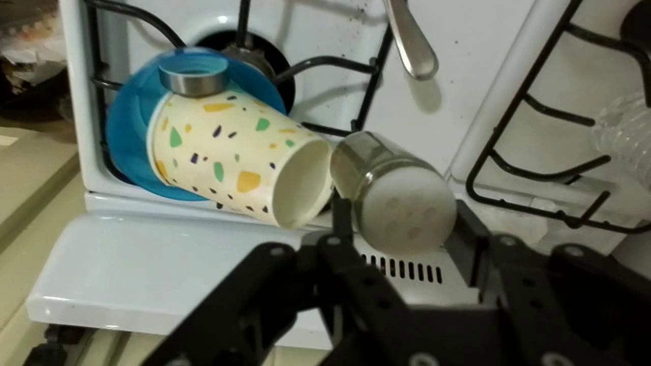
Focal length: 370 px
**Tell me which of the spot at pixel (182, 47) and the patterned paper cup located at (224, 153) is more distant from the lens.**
I'd go with the spot at pixel (182, 47).

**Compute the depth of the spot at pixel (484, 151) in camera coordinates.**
Depth: 34.8 centimetres.

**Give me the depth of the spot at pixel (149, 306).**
32.2 centimetres, roughly.

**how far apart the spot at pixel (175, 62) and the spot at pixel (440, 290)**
Around 34.4 centimetres.

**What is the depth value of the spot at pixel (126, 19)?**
It's roughly 30.4 centimetres from the lens.

